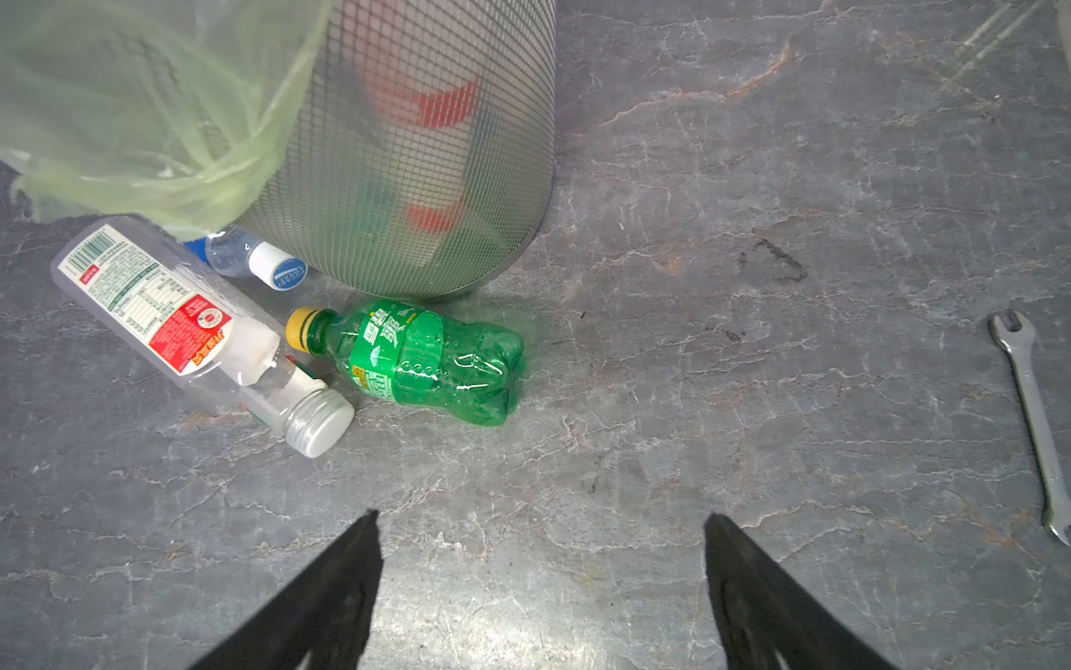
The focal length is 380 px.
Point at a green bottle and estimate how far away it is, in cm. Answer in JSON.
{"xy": [429, 359], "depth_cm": 22.6}
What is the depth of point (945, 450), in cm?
24.7
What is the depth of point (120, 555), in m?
0.27
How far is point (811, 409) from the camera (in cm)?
25.9
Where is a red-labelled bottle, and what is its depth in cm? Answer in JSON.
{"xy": [191, 331], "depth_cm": 23.7}
